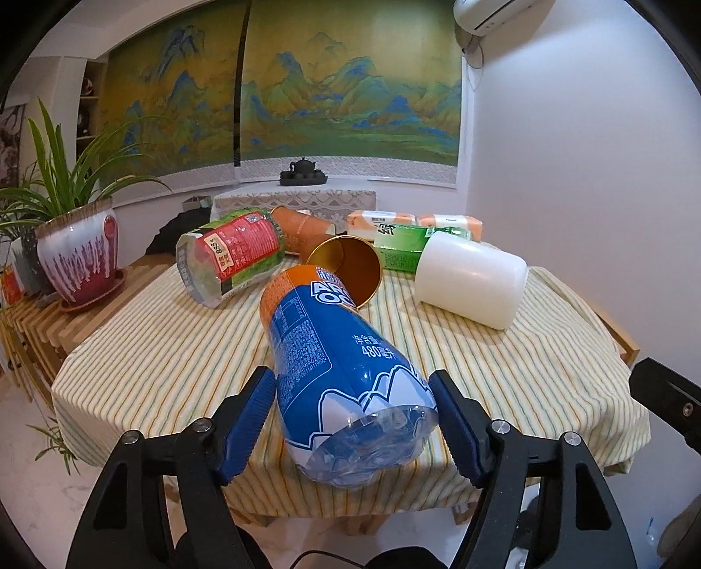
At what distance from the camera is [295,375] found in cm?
10.3

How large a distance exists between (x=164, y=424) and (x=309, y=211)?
1.03m

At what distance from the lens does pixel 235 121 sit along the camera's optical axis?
4.537 ft

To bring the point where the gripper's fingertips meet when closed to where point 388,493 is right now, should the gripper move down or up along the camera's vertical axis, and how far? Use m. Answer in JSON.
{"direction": "down", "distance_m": 0.083}

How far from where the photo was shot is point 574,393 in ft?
0.50

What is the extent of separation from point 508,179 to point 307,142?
48.34 inches

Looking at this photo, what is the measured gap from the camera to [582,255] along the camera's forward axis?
0.71 metres

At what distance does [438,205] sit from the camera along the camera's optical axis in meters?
1.73

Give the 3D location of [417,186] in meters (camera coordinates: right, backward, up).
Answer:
(0.440, -1.666, 0.751)

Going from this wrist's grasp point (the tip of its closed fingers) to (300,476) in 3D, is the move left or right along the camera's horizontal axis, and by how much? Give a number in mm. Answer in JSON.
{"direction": "left", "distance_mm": 27}

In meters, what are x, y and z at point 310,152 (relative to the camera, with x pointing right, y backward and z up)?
(-0.270, -1.549, 0.937)

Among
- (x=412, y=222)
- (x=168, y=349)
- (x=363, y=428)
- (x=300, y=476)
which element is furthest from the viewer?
(x=412, y=222)

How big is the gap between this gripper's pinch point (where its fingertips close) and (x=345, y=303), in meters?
0.04

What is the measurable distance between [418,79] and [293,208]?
1269 millimetres

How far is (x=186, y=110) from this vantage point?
1286 millimetres

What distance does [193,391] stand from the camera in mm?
154

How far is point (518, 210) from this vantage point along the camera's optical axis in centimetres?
111.2

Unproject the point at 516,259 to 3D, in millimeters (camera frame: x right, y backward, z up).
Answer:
(147, -207, 35)

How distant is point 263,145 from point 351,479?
1871mm

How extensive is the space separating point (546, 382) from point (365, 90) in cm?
181.5

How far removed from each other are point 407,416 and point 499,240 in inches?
60.03

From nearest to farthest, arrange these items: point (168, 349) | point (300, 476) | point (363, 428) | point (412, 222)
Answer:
1. point (363, 428)
2. point (300, 476)
3. point (168, 349)
4. point (412, 222)

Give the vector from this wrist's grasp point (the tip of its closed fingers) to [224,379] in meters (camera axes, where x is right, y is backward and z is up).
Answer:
(-0.090, -0.038, -0.022)

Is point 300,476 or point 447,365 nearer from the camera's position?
point 300,476

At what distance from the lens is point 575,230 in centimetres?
73.2

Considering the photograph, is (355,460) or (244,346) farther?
(244,346)

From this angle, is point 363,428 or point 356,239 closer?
point 363,428
